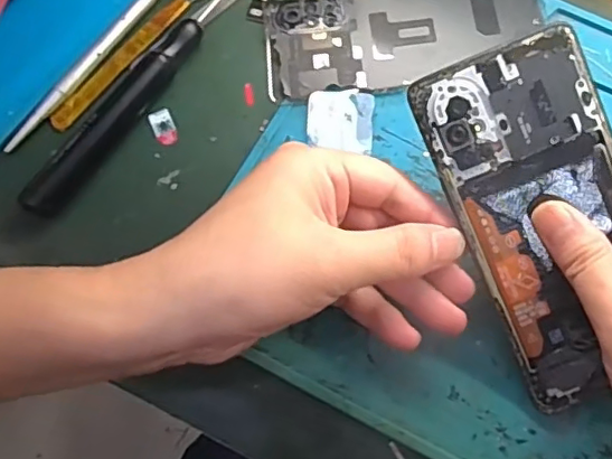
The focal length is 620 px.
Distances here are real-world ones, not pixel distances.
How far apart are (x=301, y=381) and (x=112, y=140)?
154mm

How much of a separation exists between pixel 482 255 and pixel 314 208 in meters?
0.08

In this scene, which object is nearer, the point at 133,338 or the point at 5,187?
the point at 133,338

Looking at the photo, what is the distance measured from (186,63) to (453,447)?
23.7cm

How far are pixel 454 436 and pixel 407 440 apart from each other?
2.1 cm

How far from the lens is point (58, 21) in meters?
0.36

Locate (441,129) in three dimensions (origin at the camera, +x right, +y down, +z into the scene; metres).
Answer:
(0.056, -0.042, 0.250)

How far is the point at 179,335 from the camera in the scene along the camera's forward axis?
234 millimetres

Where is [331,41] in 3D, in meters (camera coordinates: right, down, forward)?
(0.014, -0.102, 0.334)

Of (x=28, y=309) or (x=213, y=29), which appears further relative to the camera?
(x=213, y=29)

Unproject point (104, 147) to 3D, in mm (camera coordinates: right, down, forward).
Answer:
(-99, -43, 333)

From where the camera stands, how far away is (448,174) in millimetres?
255

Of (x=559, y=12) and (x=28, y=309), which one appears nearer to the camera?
(x=28, y=309)

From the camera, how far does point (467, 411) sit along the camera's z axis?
282 mm

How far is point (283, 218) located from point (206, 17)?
6.47 inches

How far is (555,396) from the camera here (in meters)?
0.27

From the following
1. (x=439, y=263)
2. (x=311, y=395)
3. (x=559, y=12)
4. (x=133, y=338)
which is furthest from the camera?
(x=559, y=12)

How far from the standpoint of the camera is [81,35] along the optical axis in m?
0.35

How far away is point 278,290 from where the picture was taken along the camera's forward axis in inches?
9.02

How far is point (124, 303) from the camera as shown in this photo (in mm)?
231

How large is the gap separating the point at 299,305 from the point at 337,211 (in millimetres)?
46

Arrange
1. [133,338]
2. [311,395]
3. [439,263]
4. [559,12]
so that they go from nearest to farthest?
[133,338] < [439,263] < [311,395] < [559,12]

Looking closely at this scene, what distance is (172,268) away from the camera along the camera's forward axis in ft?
0.78
